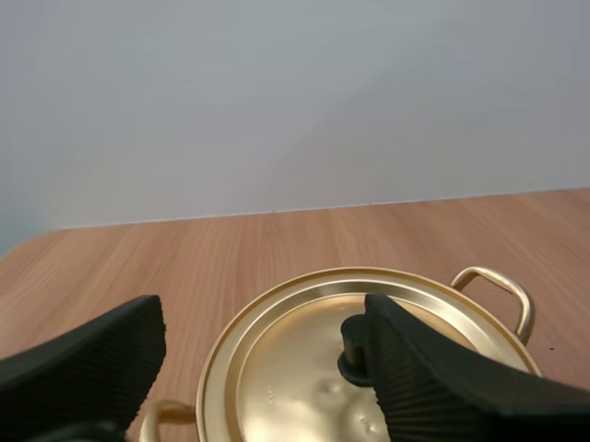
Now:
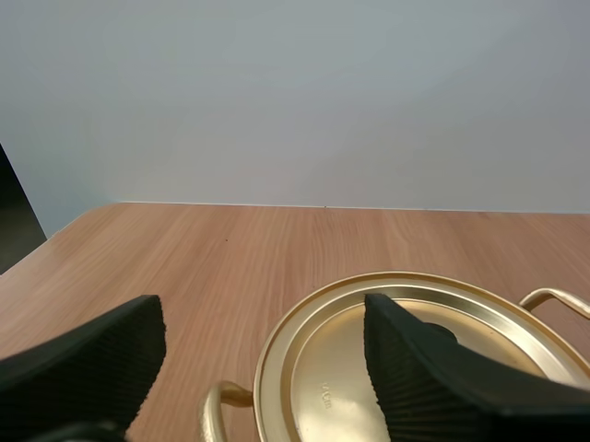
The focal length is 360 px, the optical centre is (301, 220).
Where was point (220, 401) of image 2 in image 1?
[158, 422]
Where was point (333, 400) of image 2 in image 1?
[277, 402]
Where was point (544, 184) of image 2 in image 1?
[475, 169]
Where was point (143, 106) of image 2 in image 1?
[72, 126]
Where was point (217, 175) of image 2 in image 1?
[159, 190]
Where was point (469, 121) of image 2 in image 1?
[400, 115]
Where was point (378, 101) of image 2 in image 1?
[312, 103]
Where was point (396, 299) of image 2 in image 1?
[338, 295]
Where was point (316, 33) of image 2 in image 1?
[243, 41]
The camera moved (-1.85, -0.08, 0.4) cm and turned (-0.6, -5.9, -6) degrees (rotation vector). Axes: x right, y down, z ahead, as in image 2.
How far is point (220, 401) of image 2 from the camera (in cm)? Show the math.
Same point in image 1: (158, 422)
Lens distortion: small
Corrected for the turn = (158, 422) rotated by (0.6, 5.9, 6) degrees = (181, 396)
Disparity in x = 181 - 220 = -39 px
Pixels from centre = 181 - 301 = -120 px
Depth = (focal length * move right - pixels from centre * move ahead) / disparity = (360 * (-1.85) - (-120) * 0.4) / (-39) = (-666 - (-48)) / (-39) = -618 / (-39) = 15.8 cm
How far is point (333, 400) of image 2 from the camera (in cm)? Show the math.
Same point in image 1: (277, 402)
Lens distortion: small
Corrected for the turn = (277, 402) rotated by (0.6, 5.9, 6) degrees = (296, 395)
Disparity in x = 296 - 333 = -37 px
Pixels from centre = 296 - 301 = -5 px
Depth = (focal length * move right - pixels from centre * move ahead) / disparity = (360 * (-1.85) - (-5) * 0.4) / (-37) = (-666 - (-2)) / (-37) = -664 / (-37) = 17.9 cm
